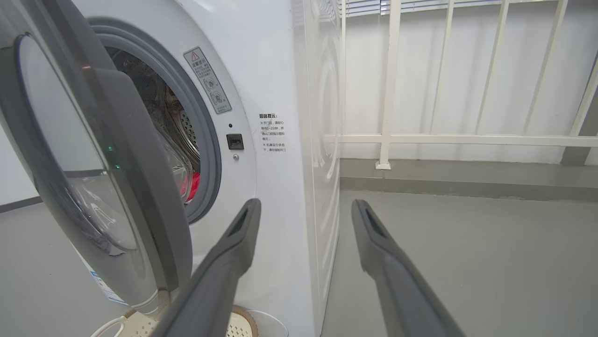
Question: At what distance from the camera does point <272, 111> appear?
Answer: The z-distance from the camera to point <272, 111> is 26.5 centimetres.

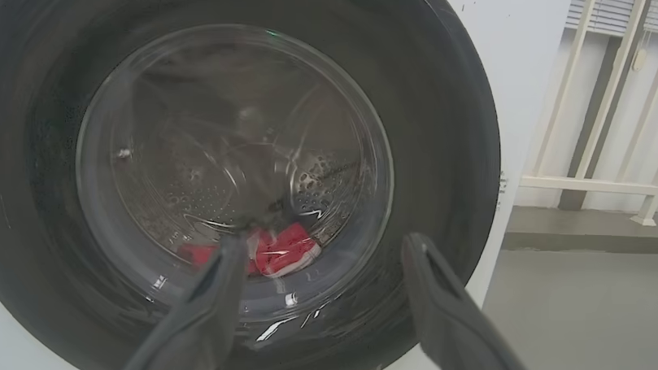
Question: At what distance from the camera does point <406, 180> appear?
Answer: The z-distance from the camera to point <406, 180> is 38.4 centimetres.

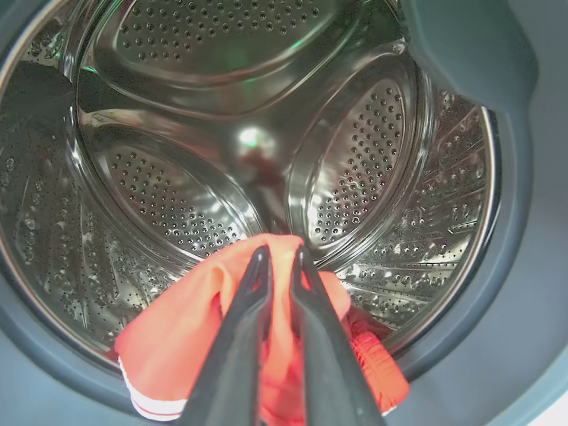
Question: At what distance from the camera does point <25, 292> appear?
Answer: The z-distance from the camera to point <25, 292> is 20.0 centimetres.

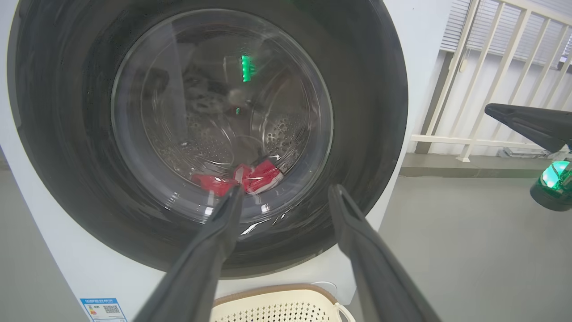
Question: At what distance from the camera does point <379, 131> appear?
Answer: The z-distance from the camera to point <379, 131> is 30.5 centimetres.

